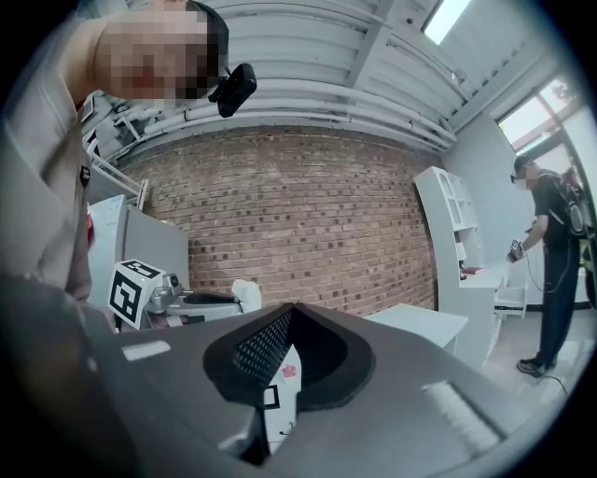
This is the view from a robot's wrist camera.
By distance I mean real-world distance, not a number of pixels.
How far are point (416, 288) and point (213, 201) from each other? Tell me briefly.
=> Estimated: 1866 millimetres.
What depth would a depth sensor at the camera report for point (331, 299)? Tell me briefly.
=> Around 914 millimetres.
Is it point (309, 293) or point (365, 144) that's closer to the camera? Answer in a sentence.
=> Point (309, 293) is closest.
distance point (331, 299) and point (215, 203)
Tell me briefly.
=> Around 1079 millimetres, point to point.
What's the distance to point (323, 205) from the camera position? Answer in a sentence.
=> I'd say 1039 millimetres.
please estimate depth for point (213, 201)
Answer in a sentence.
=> It's roughly 942 millimetres from the lens.
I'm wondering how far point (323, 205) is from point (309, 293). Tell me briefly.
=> Looks like 640 millimetres.
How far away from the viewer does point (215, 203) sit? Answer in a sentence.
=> It's roughly 943 millimetres from the lens.
